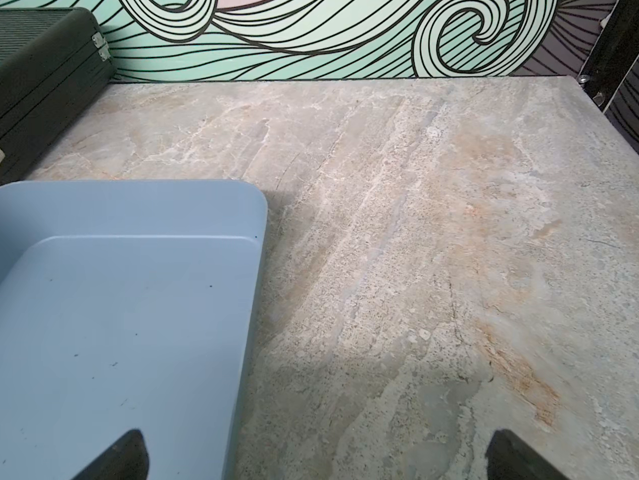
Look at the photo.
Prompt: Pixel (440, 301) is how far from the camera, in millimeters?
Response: 211

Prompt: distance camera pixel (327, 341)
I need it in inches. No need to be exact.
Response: 7

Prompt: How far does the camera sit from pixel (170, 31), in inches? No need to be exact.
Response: 16

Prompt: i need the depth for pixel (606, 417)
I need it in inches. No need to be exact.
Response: 7

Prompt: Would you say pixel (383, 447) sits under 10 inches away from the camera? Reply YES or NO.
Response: YES

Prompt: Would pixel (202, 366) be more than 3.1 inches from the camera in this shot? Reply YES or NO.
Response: YES

